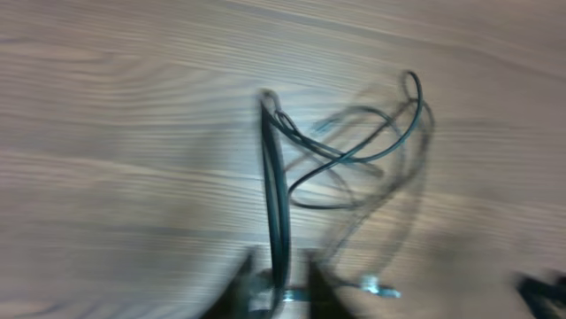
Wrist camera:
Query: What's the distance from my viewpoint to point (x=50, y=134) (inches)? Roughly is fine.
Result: about 12 inches
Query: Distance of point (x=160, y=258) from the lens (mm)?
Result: about 336 millimetres
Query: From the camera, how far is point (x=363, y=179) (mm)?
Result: about 387 millimetres
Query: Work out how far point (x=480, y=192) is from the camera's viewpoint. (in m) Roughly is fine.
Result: about 0.42 metres
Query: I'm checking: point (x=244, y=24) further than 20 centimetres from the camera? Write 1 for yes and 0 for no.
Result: 1
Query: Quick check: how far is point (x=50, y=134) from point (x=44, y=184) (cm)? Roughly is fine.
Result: about 6 centimetres
